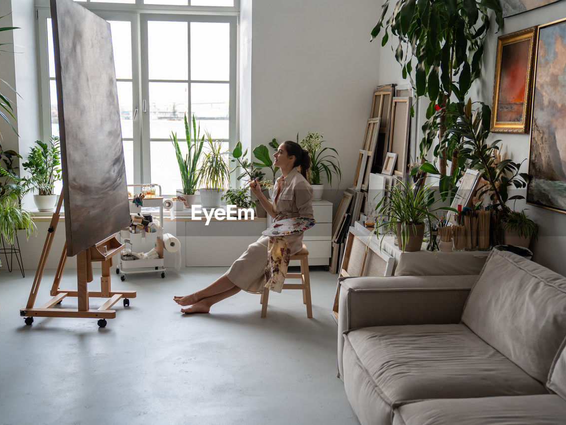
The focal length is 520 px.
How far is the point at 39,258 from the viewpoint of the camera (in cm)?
486

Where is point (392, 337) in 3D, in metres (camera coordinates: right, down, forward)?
(0.49, 0.56, 2.37)

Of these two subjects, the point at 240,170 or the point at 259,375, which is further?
the point at 240,170

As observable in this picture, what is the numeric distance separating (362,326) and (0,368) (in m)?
2.00

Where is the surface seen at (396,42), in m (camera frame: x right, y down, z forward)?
(1.04, -1.57, 4.85)

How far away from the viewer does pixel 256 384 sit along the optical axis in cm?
277

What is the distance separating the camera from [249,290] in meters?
3.74

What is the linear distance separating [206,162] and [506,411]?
406 centimetres

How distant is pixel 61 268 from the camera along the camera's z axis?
3.76 meters

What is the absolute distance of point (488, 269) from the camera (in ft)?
8.38

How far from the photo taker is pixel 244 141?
5465 mm

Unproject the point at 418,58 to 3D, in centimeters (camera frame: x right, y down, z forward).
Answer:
(79, -90, 306)

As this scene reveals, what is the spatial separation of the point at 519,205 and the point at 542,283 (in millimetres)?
847

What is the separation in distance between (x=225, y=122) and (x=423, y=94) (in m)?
2.96

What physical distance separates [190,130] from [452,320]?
366cm

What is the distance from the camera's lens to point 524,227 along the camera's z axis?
271 centimetres

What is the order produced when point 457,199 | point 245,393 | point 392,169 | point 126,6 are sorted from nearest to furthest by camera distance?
point 245,393, point 457,199, point 392,169, point 126,6

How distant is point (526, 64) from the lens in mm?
2786

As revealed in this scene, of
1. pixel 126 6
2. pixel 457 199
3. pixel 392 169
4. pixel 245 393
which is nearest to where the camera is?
pixel 245 393

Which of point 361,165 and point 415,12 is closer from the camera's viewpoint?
point 415,12

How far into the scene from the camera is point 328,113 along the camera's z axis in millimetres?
5179

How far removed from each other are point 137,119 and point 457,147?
3.48 metres

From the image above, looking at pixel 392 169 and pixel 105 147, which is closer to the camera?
pixel 105 147
